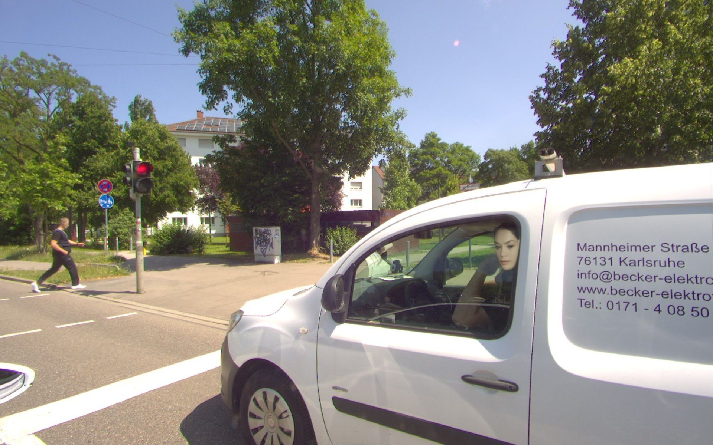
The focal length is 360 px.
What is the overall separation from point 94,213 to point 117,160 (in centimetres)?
528

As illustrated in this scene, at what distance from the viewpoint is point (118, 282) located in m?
10.2

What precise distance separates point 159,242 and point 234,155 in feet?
23.3

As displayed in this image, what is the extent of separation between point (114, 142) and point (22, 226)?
11388 mm

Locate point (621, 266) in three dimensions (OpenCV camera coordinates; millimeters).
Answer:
(1004, 136, 1382)

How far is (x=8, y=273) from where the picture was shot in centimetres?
1230

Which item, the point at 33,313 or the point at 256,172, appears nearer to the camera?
the point at 33,313

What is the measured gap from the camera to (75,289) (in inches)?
366

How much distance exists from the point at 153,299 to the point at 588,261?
338 inches

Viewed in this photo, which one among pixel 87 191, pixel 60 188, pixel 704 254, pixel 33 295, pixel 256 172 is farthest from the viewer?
pixel 87 191

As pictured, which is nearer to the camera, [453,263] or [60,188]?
[453,263]

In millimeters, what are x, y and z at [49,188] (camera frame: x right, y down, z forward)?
(-15247, -1950, 18064)

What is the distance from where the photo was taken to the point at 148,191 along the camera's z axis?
857 centimetres

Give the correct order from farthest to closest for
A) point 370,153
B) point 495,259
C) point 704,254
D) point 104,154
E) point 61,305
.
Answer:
point 104,154 → point 370,153 → point 61,305 → point 495,259 → point 704,254

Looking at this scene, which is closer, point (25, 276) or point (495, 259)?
point (495, 259)

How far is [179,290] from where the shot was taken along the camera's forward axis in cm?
880

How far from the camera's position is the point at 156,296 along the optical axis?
26.7 feet

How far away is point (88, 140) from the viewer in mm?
32789

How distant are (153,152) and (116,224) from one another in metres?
6.36

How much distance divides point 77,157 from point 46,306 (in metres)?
32.2

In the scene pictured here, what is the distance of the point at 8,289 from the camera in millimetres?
9398

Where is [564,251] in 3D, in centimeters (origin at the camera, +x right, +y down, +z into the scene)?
(85, 9, 149)

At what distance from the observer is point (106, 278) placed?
10712mm
